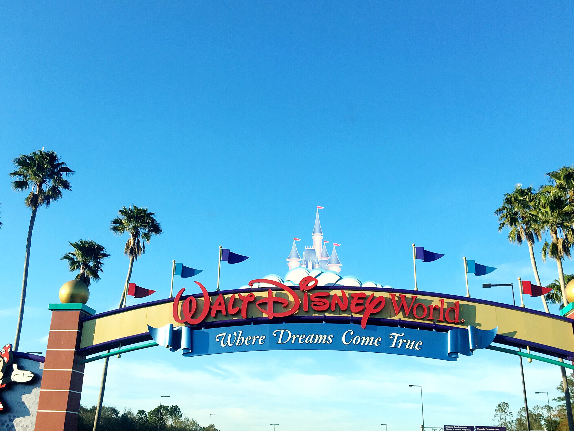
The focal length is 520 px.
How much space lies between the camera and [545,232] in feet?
133

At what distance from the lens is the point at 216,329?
87.9ft

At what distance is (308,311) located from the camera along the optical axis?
1046 inches

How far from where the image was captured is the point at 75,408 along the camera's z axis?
25699 mm

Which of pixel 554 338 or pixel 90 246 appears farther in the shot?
pixel 90 246

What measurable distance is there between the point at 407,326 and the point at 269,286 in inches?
292

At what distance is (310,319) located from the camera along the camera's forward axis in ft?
87.2

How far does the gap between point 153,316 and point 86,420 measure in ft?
154

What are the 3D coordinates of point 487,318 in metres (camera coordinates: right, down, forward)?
(9.90, 5.11, 25.57)

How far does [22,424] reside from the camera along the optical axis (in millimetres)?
26106

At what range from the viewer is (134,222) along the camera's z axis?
4887 centimetres

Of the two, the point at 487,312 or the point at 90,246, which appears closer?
the point at 487,312

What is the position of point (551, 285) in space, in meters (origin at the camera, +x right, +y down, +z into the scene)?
(24.77, 6.64, 48.83)

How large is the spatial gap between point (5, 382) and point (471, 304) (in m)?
24.8

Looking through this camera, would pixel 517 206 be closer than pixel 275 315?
No

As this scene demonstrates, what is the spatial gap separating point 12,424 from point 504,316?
84.3 feet

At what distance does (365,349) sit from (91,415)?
181ft

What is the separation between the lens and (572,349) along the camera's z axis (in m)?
23.6

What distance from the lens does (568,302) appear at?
102 ft

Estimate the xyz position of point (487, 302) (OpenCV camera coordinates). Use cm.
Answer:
(999, 437, 2582)

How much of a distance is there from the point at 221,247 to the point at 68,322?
9212 mm
